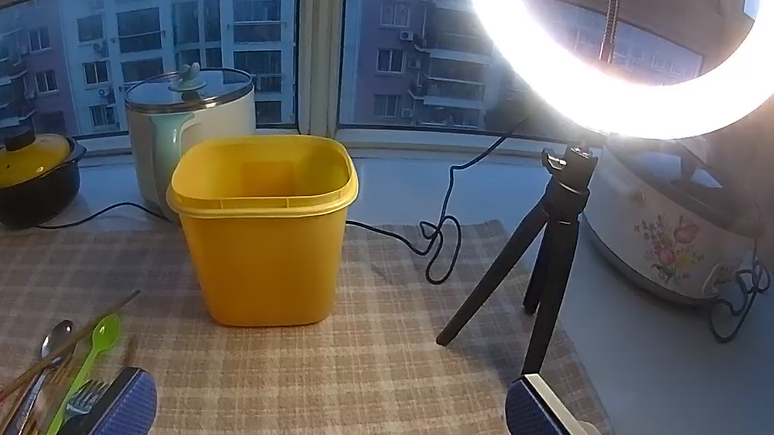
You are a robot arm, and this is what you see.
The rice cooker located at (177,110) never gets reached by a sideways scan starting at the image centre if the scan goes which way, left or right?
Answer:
right
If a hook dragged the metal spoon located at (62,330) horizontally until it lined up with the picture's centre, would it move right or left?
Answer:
right
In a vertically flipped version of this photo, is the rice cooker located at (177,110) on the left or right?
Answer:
left
